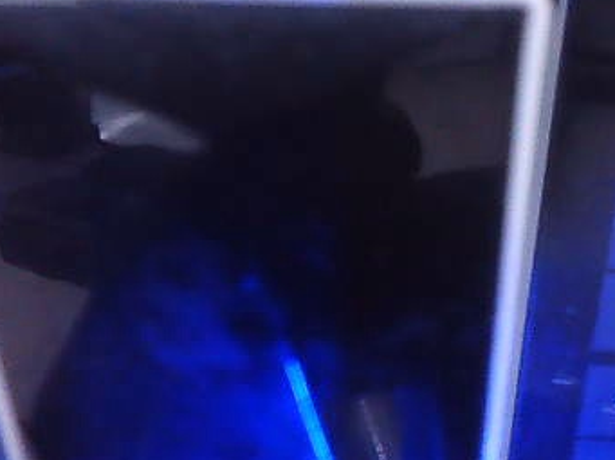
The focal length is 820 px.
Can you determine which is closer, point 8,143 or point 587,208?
point 8,143

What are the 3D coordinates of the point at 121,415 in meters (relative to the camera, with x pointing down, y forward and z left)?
(0.014, 0.065, 0.014)

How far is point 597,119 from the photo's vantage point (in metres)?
0.10

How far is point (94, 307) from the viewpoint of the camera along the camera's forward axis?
60 mm

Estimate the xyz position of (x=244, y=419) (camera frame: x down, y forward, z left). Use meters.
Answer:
(0.014, 0.064, 0.005)

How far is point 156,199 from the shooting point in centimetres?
5.6

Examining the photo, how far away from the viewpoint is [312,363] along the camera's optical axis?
0.06 meters

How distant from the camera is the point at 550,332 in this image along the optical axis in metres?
0.12

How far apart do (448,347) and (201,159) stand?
23mm

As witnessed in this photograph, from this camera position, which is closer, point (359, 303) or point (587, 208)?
point (359, 303)

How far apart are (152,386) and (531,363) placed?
0.232ft

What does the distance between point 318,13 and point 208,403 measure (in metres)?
0.03

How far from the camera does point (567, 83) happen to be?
0.314ft

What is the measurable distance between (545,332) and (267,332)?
0.219 ft

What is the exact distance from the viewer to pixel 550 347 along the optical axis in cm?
11.7

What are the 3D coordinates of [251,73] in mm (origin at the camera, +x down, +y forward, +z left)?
(-10, 50, 3)

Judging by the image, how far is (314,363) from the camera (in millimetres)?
61

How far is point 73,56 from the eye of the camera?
51 mm

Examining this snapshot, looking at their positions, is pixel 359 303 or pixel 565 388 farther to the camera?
pixel 565 388
